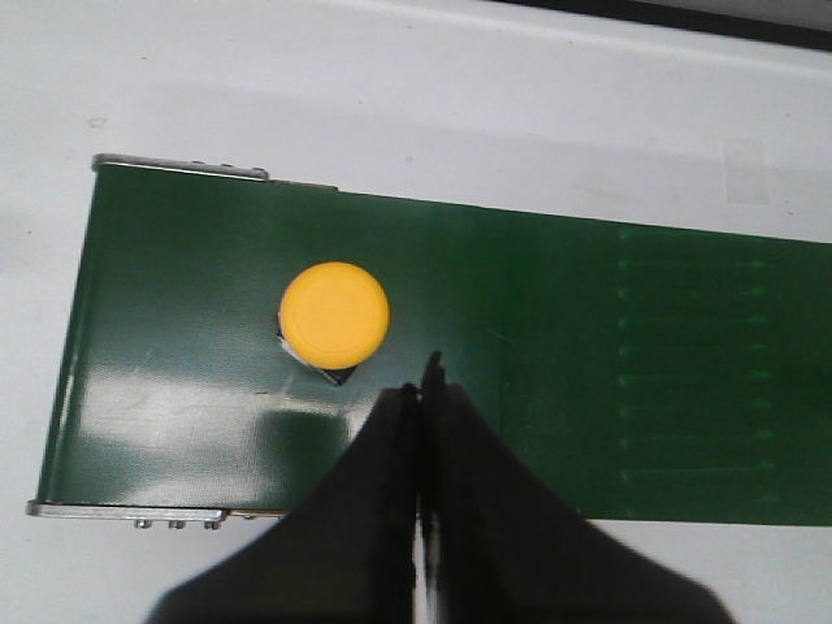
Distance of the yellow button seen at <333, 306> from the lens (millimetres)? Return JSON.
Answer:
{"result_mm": 202}
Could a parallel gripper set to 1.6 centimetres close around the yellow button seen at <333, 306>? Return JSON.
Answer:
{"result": false}
